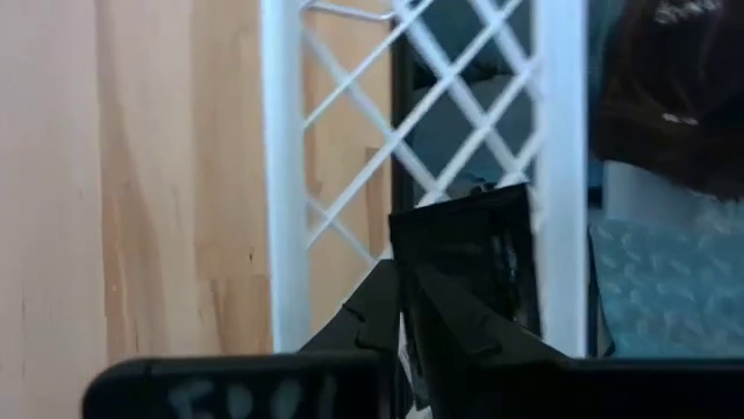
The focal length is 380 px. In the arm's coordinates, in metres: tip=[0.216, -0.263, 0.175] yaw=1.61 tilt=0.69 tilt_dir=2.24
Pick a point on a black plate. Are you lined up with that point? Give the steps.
Black plate: pixel (465, 238)
Where the gripper would land if it went straight down: (253, 251)
Gap right in the image ~ 0.019 m
Gap up in the image ~ 0.011 m
Image right, in the arm's axes = (cos(yaw), sin(yaw)) = (cos(1.61), sin(1.61)) = (-0.039, 0.999)
Image up, in the arm's axes = (-sin(yaw), cos(yaw)) = (-0.999, -0.039)
Move = gap right * image right + gap up * image up = 0.019 * (-0.039, 0.999) + 0.011 * (-0.999, -0.039) = (-0.012, 0.019) m
Target = tip + move = (0.216, -0.263) + (-0.012, 0.019) = (0.204, -0.244) m
Length of the move = sqrt((-0.012)**2 + 0.019**2) = 0.022 m
Lined up (within 0.02 m)? 0.022 >= 0.02, so no
